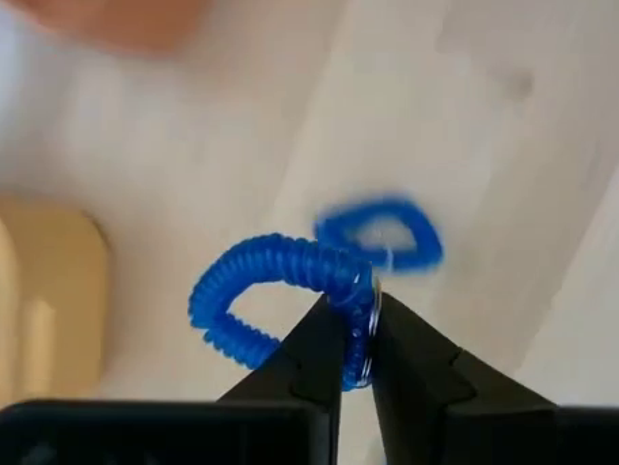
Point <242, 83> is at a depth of 22.9 cm.
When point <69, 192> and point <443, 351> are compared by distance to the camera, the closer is point <443, 351>.
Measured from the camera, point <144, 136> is 24.3 cm away.
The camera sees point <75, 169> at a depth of 25.4 cm.
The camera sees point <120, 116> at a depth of 24.6 cm.
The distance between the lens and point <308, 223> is 22.8 cm.
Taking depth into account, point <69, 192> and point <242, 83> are 12.2 cm apart.
